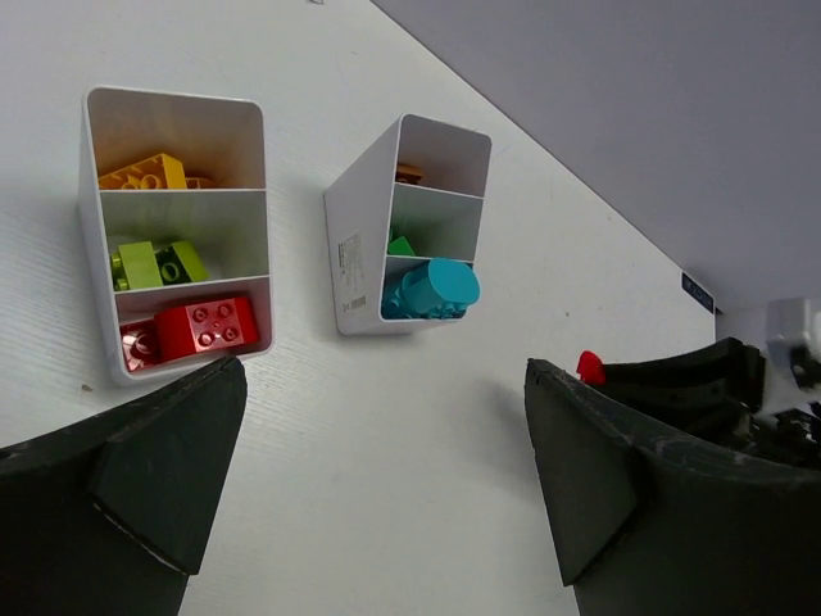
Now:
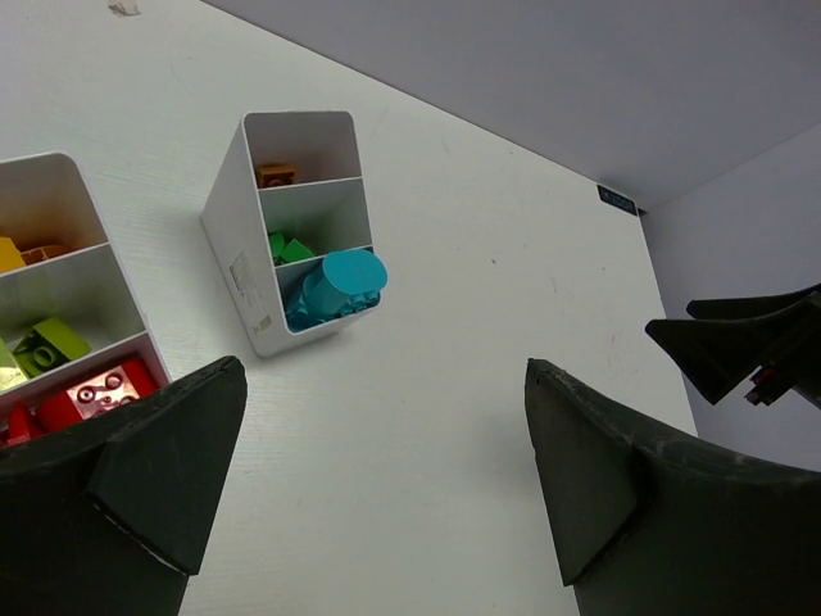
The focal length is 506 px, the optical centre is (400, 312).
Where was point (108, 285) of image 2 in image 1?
[245, 226]
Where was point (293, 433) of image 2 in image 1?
[348, 411]
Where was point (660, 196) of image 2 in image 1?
[741, 302]
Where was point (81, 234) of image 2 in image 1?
[235, 176]
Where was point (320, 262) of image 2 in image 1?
[425, 263]
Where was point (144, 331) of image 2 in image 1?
[266, 275]
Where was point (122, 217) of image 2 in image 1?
hidden
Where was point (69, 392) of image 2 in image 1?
[187, 308]
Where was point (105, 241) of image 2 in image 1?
[262, 188]
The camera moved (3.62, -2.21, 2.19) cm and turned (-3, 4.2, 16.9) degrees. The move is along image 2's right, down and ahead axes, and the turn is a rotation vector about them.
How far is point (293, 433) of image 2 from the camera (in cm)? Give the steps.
Same point in image 1: (348, 411)
Lens distortion: small
Corrected for the turn = (348, 411) rotated by (3, -4.2, -16.9) degrees = (339, 401)
Shift in x = 339 - 293 = 46 px
Pixels from centre = 339 - 400 = -61 px
Depth = (focal length · move right - pixels from centre · move ahead) / shift = (506 · 3.62 - (-61) · 2.19) / 46 = (1831.72 - (-133.59)) / 46 = 1965.31 / 46 = 42.7 cm
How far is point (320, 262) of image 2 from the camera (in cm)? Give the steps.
Same point in image 1: (425, 263)
Lens distortion: small
Corrected for the turn = (425, 263) rotated by (3, -4.2, -16.9) degrees = (369, 237)
Shift in x = 369 - 320 = 49 px
Pixels from centre = 369 - 400 = -31 px
Depth = (focal length · move right - pixels from centre · move ahead) / shift = (506 · 3.62 - (-31) · 2.19) / 49 = (1831.72 - (-67.89)) / 49 = 1899.61 / 49 = 38.8 cm
